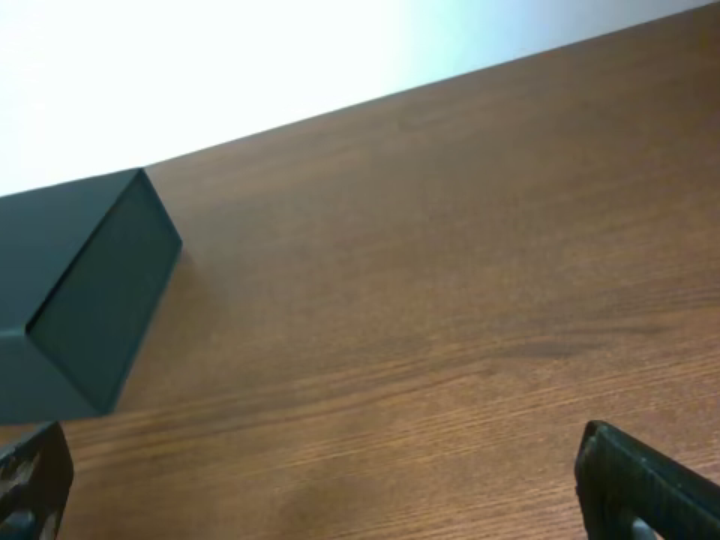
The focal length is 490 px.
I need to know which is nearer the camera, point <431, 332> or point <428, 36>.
point <431, 332>
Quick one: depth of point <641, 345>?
0.273 meters
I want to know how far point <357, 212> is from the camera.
0.424 meters
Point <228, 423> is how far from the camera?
0.285 meters
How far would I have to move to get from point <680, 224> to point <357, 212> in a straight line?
0.233 meters
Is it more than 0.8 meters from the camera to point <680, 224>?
no
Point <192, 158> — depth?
0.584 meters
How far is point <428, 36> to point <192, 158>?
0.313 meters
